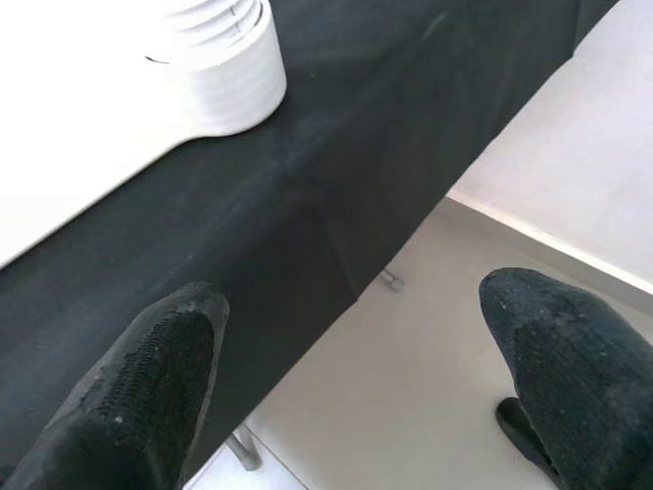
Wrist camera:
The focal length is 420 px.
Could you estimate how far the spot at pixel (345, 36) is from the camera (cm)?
27.8
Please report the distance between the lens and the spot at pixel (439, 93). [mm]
290
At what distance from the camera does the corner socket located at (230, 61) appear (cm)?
19.8
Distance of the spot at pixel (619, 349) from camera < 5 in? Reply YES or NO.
YES.
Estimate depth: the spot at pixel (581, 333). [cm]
6.7
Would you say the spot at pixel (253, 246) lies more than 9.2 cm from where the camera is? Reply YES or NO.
YES.
